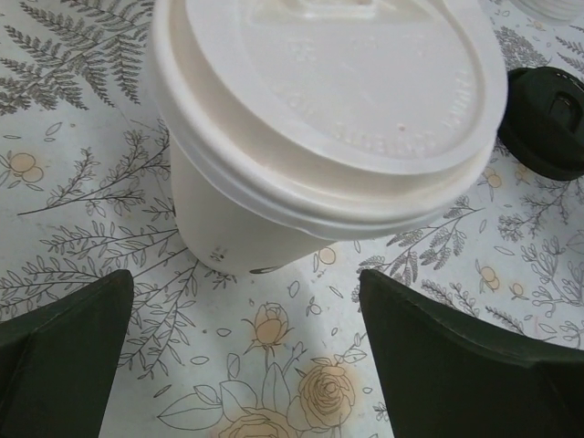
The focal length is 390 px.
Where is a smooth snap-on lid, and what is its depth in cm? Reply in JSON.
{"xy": [556, 130], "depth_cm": 25.3}
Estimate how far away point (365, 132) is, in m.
0.08
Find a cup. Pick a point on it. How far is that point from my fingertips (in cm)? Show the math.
Where the fingertips would meet: at (246, 272), depth ≈ 14.9 cm
Cup: at (332, 143), depth ≈ 7.3 cm
Ahead = object depth - fingertip depth = 7.3 - 14.9 = -7.6 cm
Right of the fingertips ≈ 1.7 cm
Down from the fingertips ≈ -3.4 cm
Straight-line distance = √(ahead² + right² + down²) = √((-7.6)² + 1.7² + (-3.4)²) = 8.5 cm
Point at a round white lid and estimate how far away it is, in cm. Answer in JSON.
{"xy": [357, 75], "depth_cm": 8.2}
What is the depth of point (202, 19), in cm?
7.5
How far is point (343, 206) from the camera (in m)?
0.08
